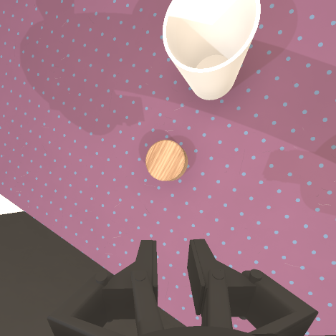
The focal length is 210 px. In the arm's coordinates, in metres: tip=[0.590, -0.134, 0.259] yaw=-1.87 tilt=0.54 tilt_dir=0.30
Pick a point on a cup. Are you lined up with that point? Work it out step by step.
Cup: at (210, 41)
Where the gripper would land: (201, 211)
Offset right in the image ≈ 0.009 m
Offset up in the image ≈ 0.191 m
Image right, in the arm's axes = (cos(yaw), sin(yaw)) = (cos(-1.87), sin(-1.87)) = (-0.295, -0.956)
Image up, in the arm's axes = (-sin(yaw), cos(yaw)) = (0.956, -0.295)
Move = offset right × image right + offset up × image up = 0.009 × (-0.295, -0.956) + 0.191 × (0.956, -0.295) = (0.180, -0.065) m
Target = tip + move = (0.590, -0.134) + (0.180, -0.065) = (0.770, -0.199) m
Length of the move = √(0.180² + (-0.065)²) = 0.191 m
Lined up (within 0.02 m)? 0.191 ≥ 0.02, so no
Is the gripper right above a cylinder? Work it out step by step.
Cylinder: at (166, 160)
Where the gripper would land: (201, 211)
Offset right in the image ≈ -0.040 m
Offset up in the image ≈ 0.064 m
Image right, in the arm's axes = (cos(yaw), sin(yaw)) = (cos(-1.87), sin(-1.87)) = (-0.295, -0.956)
Image up, in the arm's axes = (-sin(yaw), cos(yaw)) = (0.956, -0.295)
Move = offset right × image right + offset up × image up = -0.040 × (-0.295, -0.956) + 0.064 × (0.956, -0.295) = (0.073, 0.019) m
Target = tip + move = (0.590, -0.134) + (0.073, 0.019) = (0.663, -0.115) m
Length of the move = √(0.073² + 0.019²) = 0.075 m
Lined up (within 0.02 m)? 0.075 ≥ 0.02, so no
